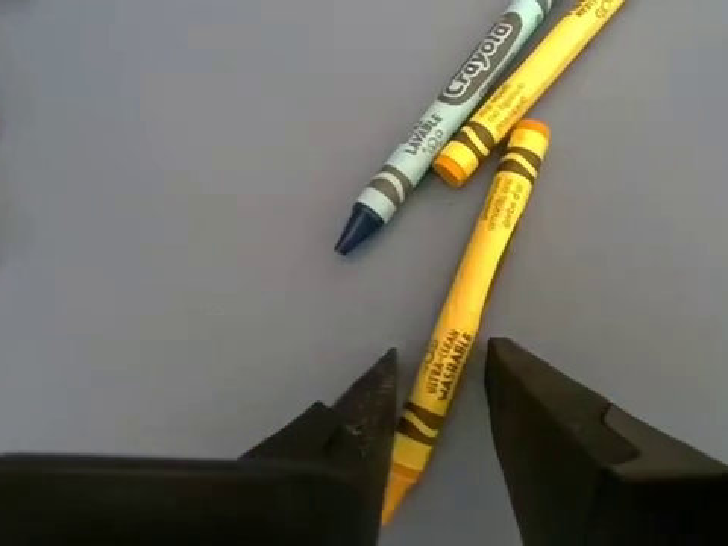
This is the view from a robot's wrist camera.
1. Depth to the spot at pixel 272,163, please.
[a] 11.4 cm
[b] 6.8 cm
a
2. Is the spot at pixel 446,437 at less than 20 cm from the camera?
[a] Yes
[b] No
a
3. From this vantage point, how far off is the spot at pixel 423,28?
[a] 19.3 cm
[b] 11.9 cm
b
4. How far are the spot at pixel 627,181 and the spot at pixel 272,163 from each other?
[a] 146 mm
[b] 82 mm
b
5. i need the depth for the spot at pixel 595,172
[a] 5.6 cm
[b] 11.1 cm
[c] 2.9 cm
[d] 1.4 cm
b
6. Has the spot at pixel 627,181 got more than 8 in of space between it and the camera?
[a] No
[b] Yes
a
